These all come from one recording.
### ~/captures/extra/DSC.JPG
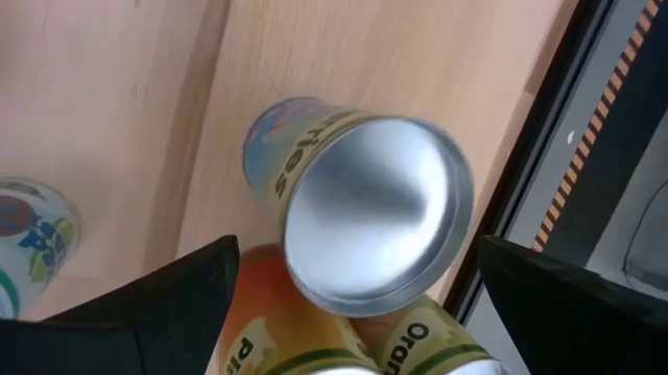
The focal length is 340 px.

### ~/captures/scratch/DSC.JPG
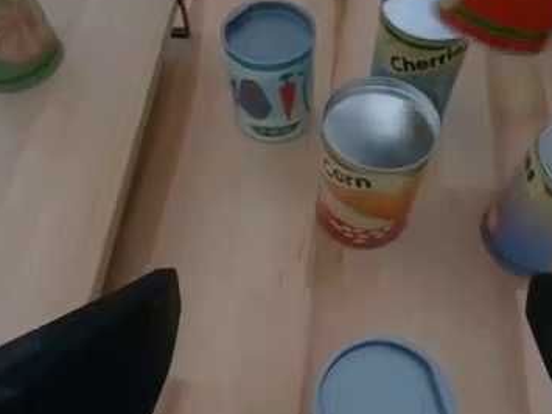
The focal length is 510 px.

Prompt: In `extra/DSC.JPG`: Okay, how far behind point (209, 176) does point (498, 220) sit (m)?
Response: Approximately 0.126 metres.

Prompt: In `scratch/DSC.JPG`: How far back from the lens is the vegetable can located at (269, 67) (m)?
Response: Close to 0.335 metres.

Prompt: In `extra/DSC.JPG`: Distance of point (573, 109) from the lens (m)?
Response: Roughly 0.291 metres.

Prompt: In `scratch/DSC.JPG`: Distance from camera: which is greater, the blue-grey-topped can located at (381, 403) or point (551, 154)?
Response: It would be point (551, 154).

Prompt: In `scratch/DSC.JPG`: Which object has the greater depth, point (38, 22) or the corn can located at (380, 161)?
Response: Point (38, 22) is deeper.

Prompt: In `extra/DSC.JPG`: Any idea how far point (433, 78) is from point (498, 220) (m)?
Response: Straight line: 0.162 metres.

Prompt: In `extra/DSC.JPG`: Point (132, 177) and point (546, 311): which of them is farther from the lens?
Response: Point (132, 177) is the more distant one.

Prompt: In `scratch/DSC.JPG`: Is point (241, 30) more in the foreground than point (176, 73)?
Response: Yes

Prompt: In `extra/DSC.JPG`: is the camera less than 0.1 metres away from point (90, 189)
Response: No

